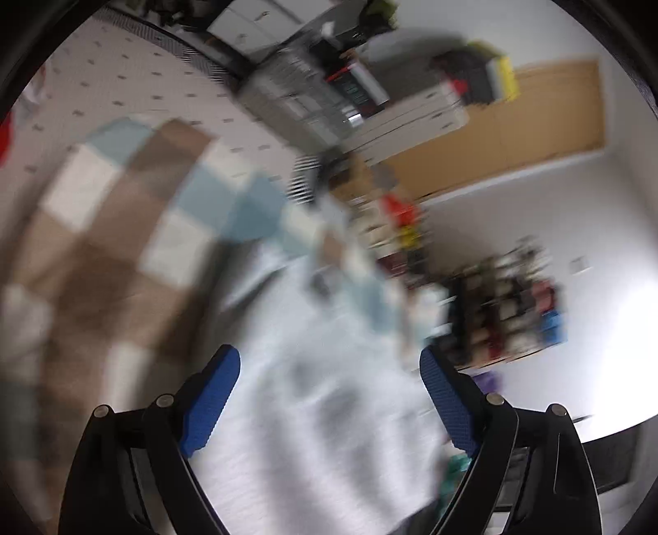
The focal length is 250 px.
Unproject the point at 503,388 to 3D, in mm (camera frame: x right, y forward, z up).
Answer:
(1107, 1245, -663)

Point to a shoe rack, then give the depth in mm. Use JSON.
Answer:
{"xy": [510, 316], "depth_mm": 1145}

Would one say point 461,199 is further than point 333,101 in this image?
Yes

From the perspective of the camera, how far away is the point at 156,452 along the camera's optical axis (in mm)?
45

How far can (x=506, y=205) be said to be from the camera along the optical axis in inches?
60.30

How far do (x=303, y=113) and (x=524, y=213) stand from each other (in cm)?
168.0

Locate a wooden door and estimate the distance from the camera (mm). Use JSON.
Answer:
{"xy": [513, 124], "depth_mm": 1186}

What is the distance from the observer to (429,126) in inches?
36.08

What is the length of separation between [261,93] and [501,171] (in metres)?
1.980

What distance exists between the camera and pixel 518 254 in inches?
46.96

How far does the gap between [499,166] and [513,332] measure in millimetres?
1383

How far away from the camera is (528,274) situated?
1126mm

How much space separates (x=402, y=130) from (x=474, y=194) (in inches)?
45.86

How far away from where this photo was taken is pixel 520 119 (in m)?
1.125

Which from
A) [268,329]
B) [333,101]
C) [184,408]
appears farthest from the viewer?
[333,101]

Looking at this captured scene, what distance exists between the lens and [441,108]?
0.811 meters

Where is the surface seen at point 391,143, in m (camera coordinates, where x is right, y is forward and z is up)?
(0.290, 1.040, 0.659)

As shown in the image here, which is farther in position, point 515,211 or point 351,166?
point 515,211

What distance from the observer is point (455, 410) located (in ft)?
0.249

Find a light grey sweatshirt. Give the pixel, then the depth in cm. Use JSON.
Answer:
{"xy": [330, 403], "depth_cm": 21.9}
